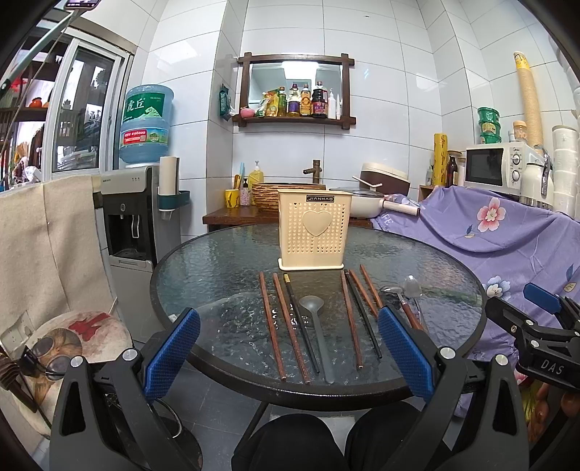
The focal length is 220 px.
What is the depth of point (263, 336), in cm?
25.2
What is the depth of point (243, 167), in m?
1.329
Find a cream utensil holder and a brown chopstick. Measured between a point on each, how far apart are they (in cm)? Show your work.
Cream utensil holder: at (313, 218), depth ≈ 41.3 cm
Brown chopstick: at (262, 280), depth ≈ 38.6 cm
Gap in the image plane ≈ 14.4 cm
Depth gap = 41.3 - 38.6 = 2.7 cm
Straight-line distance = √(gap in the image plane² + depth gap²) = √(14.4² + 2.7²) = 14.7 cm
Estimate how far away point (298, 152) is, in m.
1.330
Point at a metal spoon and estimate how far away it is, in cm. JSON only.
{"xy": [313, 303], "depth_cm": 31.8}
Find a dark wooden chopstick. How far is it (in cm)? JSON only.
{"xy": [345, 288], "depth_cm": 36.0}
